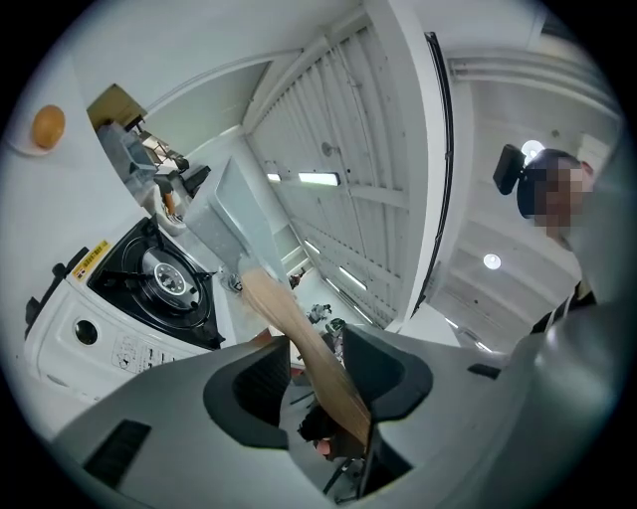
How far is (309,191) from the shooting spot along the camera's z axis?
3.67m

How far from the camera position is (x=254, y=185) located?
16.909 feet

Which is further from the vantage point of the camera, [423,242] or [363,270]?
[363,270]

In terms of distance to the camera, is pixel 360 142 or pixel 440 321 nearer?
pixel 360 142

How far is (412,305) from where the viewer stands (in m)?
2.99

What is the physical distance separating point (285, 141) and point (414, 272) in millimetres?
3774

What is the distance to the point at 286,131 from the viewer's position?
2.67 m

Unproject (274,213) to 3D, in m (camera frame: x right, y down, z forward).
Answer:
(-1.895, -1.732, 6.168)

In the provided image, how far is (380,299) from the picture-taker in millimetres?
4423

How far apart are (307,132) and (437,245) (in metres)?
3.35

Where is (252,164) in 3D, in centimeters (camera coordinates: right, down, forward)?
(-241.4, -326.2, 475.2)

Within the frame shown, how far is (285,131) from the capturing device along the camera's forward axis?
2701mm

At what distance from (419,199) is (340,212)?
1.98 metres

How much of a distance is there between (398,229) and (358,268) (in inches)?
92.73

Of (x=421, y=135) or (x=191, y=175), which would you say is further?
(x=191, y=175)

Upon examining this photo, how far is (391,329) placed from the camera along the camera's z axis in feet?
11.24

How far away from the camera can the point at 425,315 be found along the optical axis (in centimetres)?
420.3

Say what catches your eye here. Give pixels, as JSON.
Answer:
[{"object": "pan", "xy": [214, 214]}, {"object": "bare burner", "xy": [163, 283]}]
